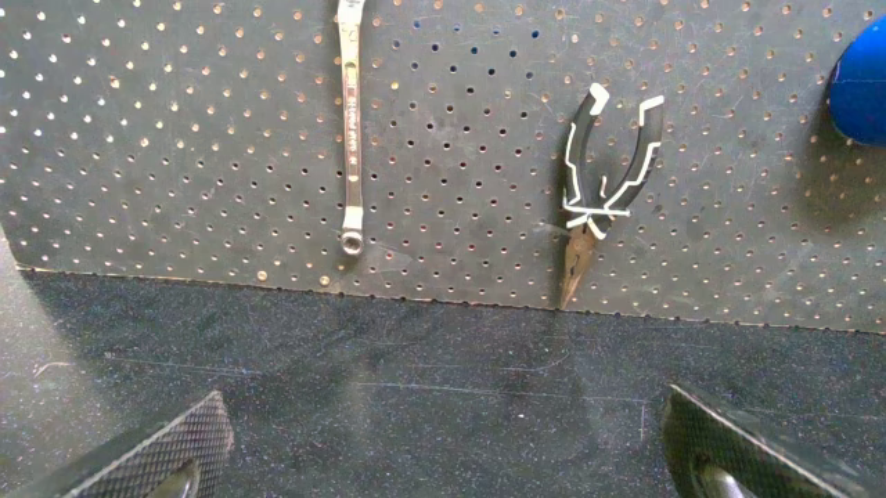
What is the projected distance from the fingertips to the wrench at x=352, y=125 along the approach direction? The wrench at x=352, y=125: 24.0 cm.
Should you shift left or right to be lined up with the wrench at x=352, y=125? For the wrench at x=352, y=125, it's left.
